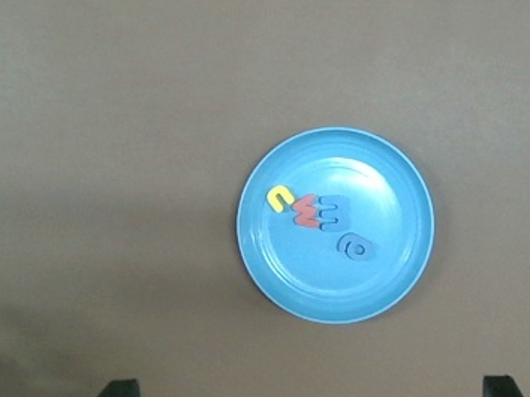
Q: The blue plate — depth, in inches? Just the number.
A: 23.6
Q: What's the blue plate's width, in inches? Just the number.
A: 7.7
